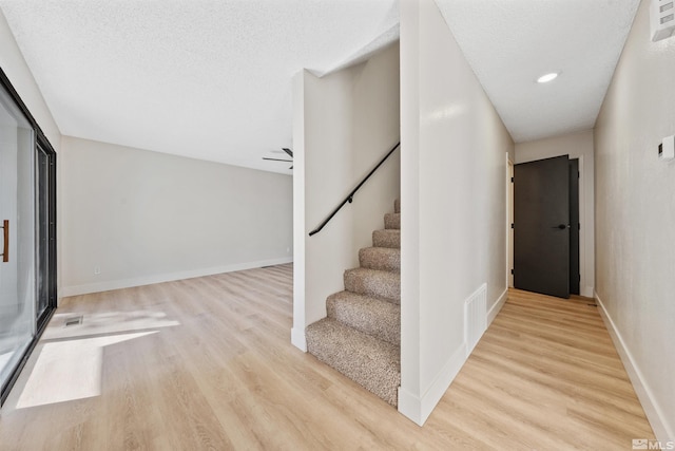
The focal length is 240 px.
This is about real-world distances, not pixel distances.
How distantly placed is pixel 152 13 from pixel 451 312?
2.72 metres

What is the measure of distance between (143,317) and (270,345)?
1.82 m

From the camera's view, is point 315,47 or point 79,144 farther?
point 79,144

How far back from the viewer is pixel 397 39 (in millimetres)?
1776

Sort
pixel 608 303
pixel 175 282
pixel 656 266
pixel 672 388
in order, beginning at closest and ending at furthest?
pixel 672 388 < pixel 656 266 < pixel 608 303 < pixel 175 282

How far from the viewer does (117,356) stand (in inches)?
78.7

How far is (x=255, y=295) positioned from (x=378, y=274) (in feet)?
7.35

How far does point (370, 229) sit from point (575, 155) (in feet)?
11.0

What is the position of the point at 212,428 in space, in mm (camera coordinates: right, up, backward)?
(-669, -1084, -1295)

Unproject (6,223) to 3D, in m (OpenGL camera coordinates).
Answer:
(-2.13, 0.01, -1.56)

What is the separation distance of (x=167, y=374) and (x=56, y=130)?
3.80m

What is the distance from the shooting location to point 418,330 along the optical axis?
1.28 meters

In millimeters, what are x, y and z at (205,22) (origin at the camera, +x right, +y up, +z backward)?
(-867, 1326, -1584)

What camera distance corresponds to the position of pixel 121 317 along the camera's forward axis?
284cm

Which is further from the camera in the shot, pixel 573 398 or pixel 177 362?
pixel 177 362

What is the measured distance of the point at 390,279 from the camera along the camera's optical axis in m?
2.01

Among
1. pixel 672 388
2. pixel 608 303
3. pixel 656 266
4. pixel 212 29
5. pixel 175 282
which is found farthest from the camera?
pixel 175 282

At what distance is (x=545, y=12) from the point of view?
4.82 feet

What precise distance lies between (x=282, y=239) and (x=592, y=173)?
6003 mm

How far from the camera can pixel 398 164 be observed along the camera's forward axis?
3.11 m

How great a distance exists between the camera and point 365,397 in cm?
149

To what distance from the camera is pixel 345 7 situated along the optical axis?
1.46 meters

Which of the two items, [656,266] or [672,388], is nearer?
[672,388]
